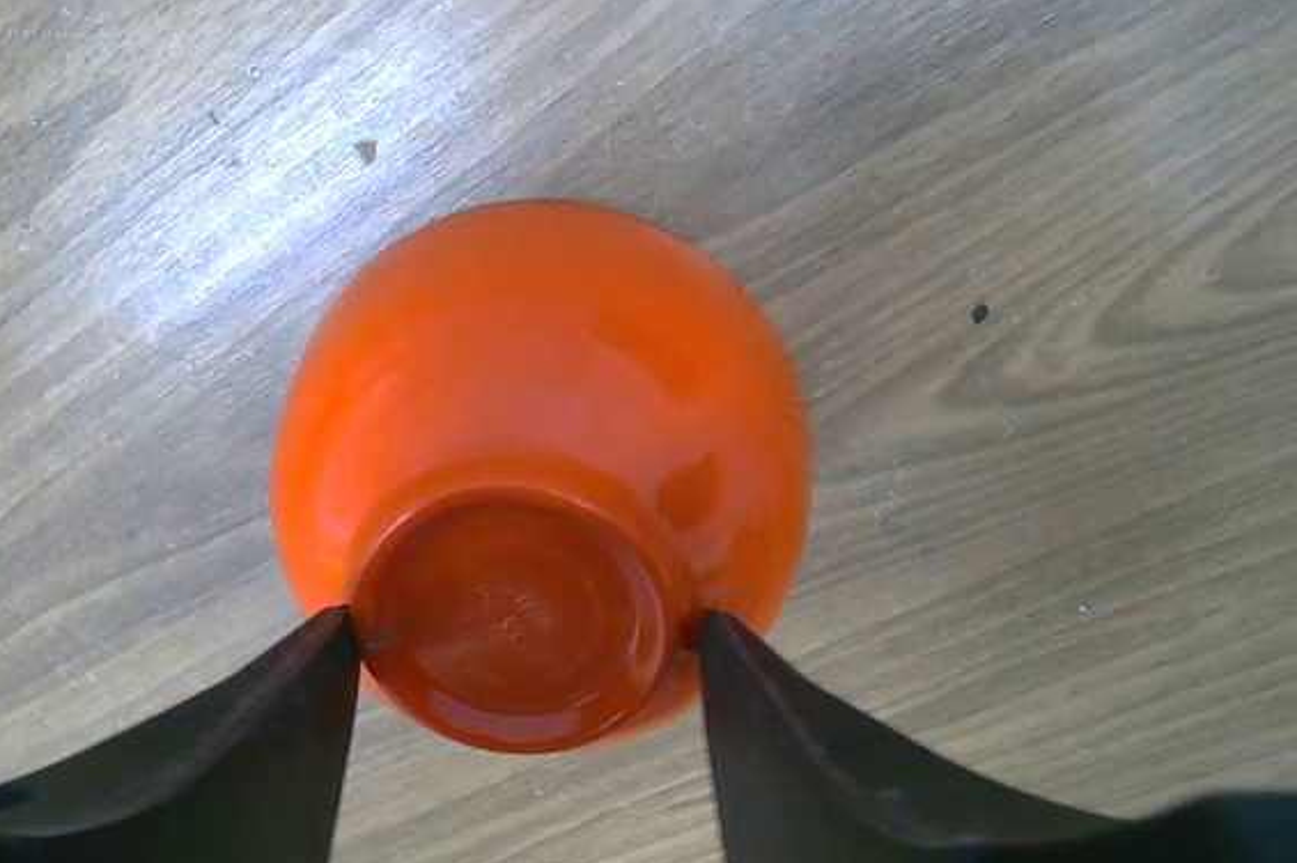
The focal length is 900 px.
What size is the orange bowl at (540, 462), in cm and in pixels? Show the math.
Physical span ≈ 9.3 cm
Edge pixels: (362, 656), (730, 277)
Span in the image = sqrt((730 - 362)^2 + (656 - 277)^2) = 528 px
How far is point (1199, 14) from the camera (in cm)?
14.6
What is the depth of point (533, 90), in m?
0.159
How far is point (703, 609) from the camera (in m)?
0.144
